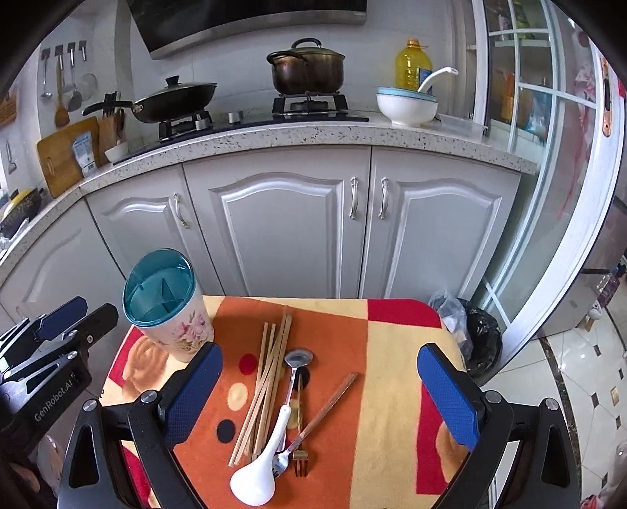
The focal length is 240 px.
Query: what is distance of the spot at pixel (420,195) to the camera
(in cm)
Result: about 51.8cm
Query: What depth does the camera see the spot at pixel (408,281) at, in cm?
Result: about 71.2cm
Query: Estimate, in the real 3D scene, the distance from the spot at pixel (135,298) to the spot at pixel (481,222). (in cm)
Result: about 80.1cm
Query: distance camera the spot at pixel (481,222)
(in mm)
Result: about 552mm
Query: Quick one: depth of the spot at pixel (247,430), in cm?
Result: about 25.3cm
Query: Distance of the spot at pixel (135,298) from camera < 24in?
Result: yes
